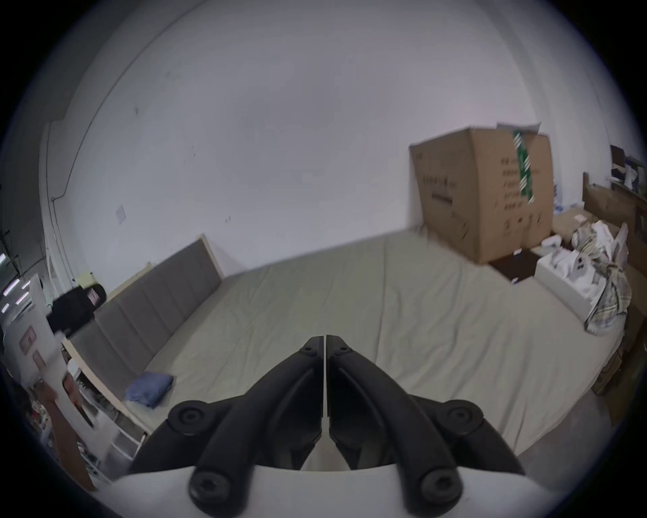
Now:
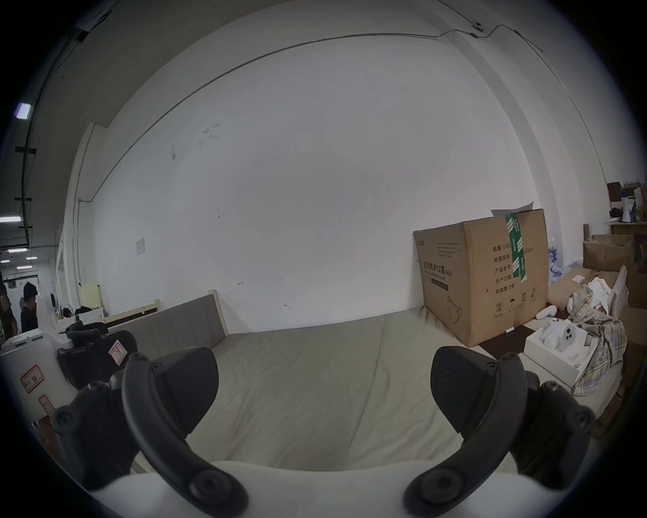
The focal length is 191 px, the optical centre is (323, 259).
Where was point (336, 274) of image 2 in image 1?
[329, 194]
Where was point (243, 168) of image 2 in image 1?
[213, 101]
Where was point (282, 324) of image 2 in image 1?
[277, 256]
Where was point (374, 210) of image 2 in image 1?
[365, 124]
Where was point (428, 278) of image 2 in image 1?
[428, 194]
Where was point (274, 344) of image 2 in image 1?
[272, 277]
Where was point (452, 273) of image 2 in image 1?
[457, 185]
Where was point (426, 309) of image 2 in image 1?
[427, 227]
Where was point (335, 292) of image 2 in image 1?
[329, 214]
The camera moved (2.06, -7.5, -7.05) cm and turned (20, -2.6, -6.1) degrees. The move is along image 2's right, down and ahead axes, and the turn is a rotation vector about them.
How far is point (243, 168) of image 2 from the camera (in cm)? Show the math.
Match in image 1: (213, 101)
Lens distortion: too large to triangulate
Estimated depth ~ 129.7 cm
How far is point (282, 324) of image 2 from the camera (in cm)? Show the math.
Match in image 1: (277, 256)
Lens distortion: small
With the camera's turn undone = (277, 256) rotated by (-20, 2.6, 6.1) degrees = (281, 320)
Shift in y = 320 - 324 = -4 px, too small to triangulate
Estimated depth ~ 132.5 cm
